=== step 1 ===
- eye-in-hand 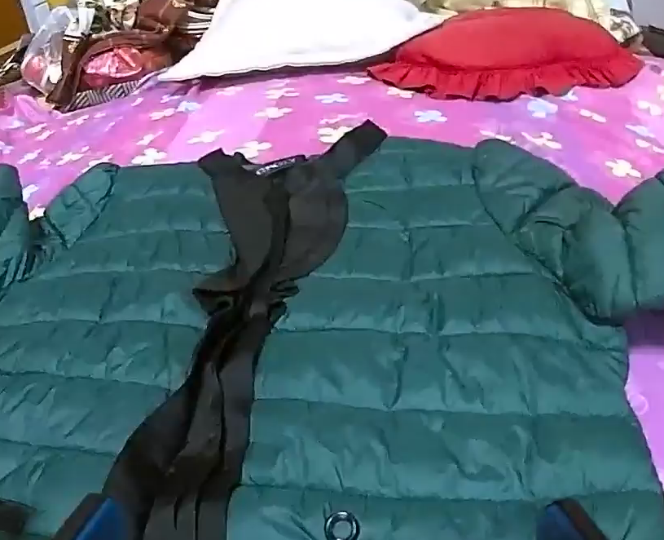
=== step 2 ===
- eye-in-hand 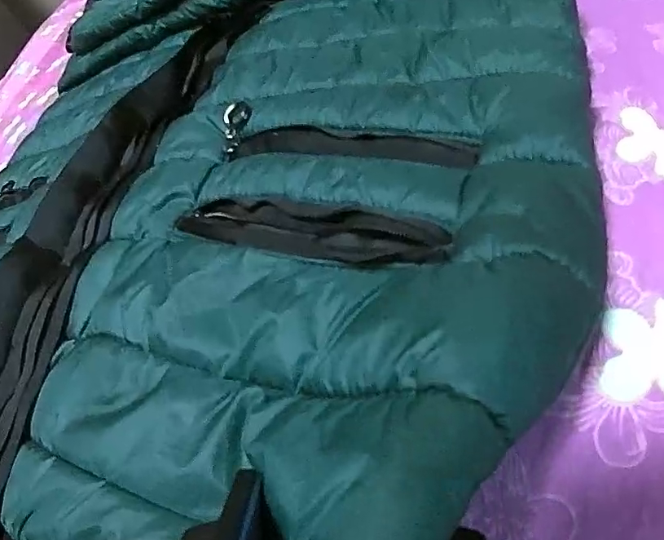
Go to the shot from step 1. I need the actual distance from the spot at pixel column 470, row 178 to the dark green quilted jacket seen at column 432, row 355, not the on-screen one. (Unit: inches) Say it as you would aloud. Seven inches
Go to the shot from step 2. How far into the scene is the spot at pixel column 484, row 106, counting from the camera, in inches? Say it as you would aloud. Seven inches
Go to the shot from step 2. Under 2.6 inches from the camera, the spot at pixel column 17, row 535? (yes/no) No
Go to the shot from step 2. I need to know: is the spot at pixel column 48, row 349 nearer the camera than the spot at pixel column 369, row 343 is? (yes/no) No
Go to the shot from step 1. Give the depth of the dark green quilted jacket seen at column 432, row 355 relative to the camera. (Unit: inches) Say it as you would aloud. Ten inches
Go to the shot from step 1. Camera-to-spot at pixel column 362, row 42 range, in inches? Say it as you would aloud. Twenty-seven inches
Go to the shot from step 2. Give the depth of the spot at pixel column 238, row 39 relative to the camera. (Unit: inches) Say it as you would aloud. Twelve inches
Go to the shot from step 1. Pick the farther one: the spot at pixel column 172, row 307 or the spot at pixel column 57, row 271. The spot at pixel column 57, row 271
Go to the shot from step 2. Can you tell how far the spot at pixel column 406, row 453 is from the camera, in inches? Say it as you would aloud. Four inches
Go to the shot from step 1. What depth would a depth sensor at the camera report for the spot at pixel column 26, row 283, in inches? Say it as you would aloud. Fourteen inches
